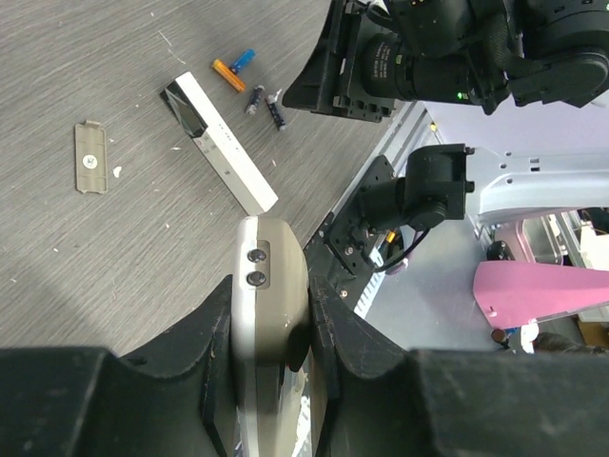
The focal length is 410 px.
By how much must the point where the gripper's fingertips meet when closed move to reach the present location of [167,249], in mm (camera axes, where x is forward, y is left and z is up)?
(212, 110, 0)

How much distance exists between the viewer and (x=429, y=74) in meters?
0.33

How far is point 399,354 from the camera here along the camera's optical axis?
0.252ft

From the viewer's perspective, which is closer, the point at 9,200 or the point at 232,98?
the point at 9,200

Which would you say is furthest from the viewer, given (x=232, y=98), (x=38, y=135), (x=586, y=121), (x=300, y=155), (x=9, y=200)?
(x=586, y=121)

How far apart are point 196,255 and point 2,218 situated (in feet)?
0.52

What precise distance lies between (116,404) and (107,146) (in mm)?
344

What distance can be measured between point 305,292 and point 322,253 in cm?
38.7

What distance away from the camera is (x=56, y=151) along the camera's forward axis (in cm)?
30.8

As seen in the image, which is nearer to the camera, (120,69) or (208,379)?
(208,379)

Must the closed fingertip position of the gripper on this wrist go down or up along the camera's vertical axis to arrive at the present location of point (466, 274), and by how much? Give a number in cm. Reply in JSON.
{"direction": "down", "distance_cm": 6.5}

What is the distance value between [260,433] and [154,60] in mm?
375

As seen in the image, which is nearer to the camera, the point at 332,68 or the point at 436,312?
the point at 332,68

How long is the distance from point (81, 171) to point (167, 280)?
115 millimetres

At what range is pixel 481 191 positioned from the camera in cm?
45.5

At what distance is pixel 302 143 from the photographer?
0.52 metres

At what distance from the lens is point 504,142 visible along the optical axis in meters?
0.74

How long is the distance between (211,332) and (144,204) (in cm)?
29.4

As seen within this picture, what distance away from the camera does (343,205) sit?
551mm

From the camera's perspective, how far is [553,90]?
298mm

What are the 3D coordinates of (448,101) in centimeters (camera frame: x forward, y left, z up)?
(34.1, -11.7, 10.3)

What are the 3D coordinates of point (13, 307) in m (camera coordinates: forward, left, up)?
(0.270, 0.202, -0.055)

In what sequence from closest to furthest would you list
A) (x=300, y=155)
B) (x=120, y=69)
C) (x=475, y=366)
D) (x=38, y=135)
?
(x=475, y=366), (x=38, y=135), (x=120, y=69), (x=300, y=155)

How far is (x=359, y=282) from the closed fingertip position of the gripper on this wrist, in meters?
0.40

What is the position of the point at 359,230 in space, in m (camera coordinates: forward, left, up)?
(0.546, -0.071, -0.003)

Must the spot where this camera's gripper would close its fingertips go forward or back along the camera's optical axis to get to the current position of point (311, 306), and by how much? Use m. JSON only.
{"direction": "back", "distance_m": 0.037}

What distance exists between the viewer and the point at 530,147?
28.56 inches
